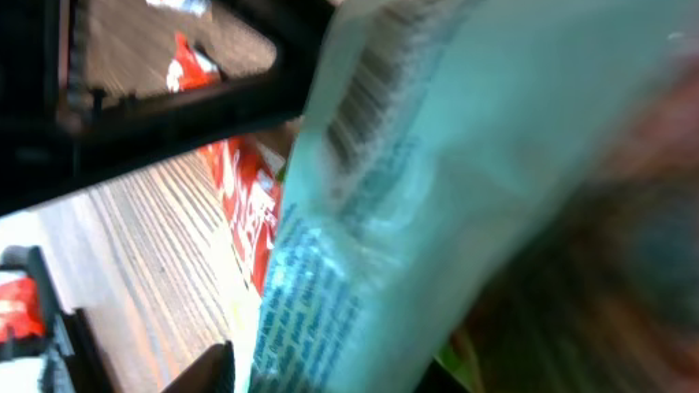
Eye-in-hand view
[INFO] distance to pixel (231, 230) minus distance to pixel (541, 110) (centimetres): 11.6
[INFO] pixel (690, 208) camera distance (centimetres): 8.3
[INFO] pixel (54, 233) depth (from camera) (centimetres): 44.2
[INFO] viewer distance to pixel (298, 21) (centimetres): 8.7
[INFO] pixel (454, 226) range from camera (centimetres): 7.1
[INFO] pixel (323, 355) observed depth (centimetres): 7.4
